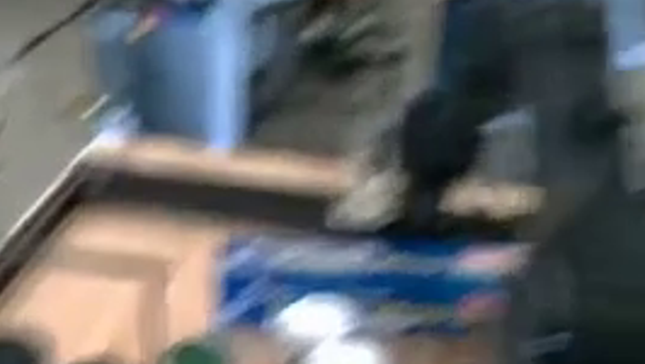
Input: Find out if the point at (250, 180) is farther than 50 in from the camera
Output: No
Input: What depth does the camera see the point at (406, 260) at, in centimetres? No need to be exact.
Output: From the lens, the point at (406, 260) is about 67 cm away.
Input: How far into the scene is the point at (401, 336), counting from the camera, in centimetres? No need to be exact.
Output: The point at (401, 336) is at a depth of 67 cm.
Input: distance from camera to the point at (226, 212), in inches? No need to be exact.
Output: The range from the camera to the point at (226, 212) is 32 in.
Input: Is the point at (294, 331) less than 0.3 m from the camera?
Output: No
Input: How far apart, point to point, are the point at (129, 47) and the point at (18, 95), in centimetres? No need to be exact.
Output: The segment joining the point at (129, 47) and the point at (18, 95) has a length of 104 cm.
